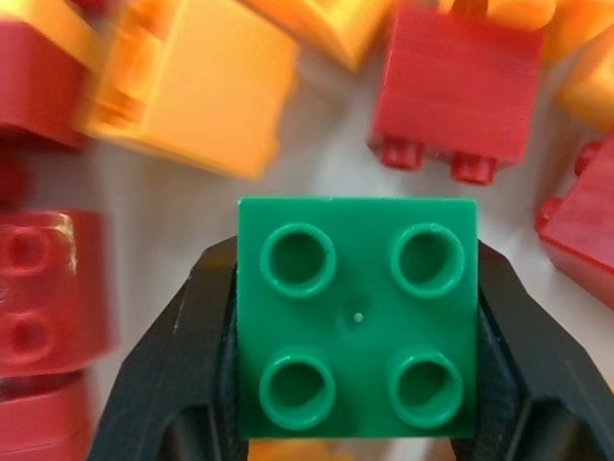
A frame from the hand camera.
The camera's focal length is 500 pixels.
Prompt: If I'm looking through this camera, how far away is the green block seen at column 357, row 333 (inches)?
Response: 2.7 inches

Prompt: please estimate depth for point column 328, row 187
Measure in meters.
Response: 0.109 meters

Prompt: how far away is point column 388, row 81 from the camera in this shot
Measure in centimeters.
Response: 9.2 centimeters

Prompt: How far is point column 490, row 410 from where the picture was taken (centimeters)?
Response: 6.5 centimeters

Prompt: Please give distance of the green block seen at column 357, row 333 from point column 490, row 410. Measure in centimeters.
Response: 2.0 centimeters

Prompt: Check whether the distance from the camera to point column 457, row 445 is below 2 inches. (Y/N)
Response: N

